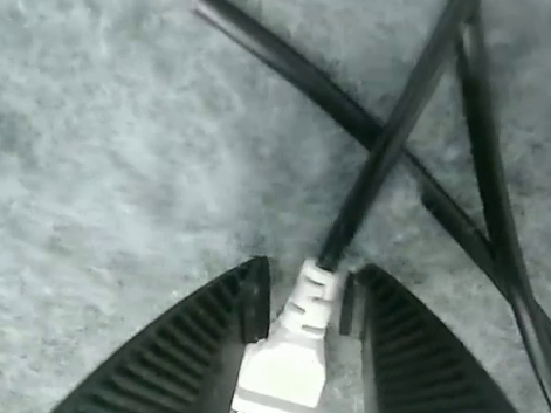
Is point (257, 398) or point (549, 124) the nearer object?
point (549, 124)

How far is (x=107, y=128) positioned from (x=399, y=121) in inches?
2.30

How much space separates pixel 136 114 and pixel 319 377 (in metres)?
0.070

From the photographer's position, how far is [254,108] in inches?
4.09

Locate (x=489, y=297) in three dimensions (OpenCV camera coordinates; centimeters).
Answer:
(4.9, 2.1, 11.9)

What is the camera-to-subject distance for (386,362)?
0.093 metres

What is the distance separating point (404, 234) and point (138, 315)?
0.065 m

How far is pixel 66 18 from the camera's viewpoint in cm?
10.0

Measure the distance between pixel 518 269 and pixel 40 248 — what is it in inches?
4.13

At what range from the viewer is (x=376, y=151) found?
0.103 m

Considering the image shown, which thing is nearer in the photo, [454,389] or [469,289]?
[454,389]

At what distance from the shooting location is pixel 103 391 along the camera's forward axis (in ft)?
0.288

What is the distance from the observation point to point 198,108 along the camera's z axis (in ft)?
0.344

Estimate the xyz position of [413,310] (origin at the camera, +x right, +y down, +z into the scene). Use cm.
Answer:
(2.8, 2.1, 10.5)

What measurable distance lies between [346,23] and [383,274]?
0.179 ft

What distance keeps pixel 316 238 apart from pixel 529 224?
46 mm

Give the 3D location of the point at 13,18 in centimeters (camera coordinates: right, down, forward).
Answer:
(-4.9, -3.5, 10.1)

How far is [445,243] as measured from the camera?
0.114 metres

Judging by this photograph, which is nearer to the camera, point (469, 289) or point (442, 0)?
point (442, 0)

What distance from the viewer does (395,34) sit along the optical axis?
0.096 m

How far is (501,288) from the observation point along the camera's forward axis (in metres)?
0.113
